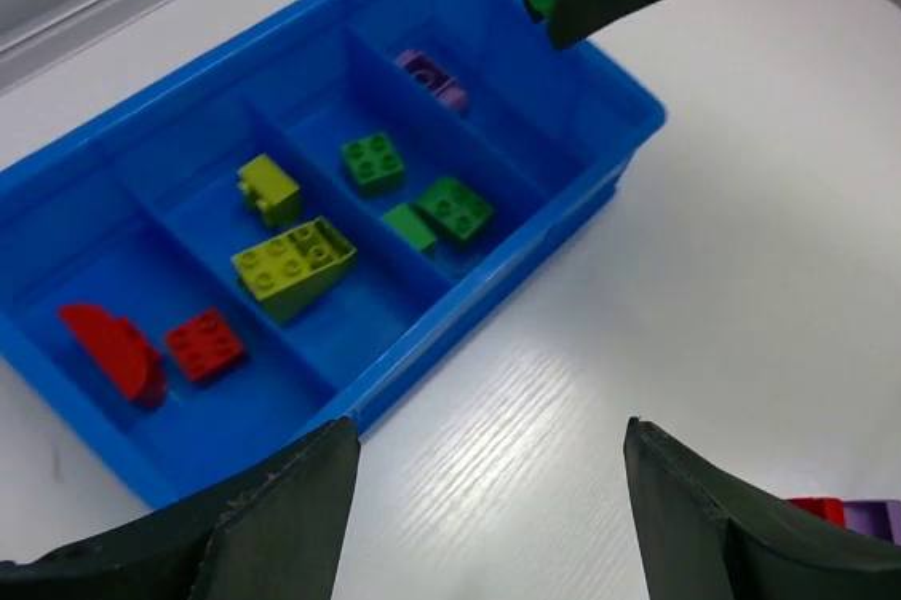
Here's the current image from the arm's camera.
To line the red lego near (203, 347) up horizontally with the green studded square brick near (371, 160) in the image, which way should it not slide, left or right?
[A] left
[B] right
A
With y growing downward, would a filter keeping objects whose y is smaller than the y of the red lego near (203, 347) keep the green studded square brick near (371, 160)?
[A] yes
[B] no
A
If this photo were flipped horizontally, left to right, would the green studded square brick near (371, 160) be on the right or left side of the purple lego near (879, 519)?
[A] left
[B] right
B
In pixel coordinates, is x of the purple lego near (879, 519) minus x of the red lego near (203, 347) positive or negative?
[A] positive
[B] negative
A
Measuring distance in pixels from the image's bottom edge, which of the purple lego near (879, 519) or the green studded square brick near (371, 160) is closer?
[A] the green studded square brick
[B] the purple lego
B
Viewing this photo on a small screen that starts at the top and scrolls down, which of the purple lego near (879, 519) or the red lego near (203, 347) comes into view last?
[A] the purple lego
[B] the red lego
A
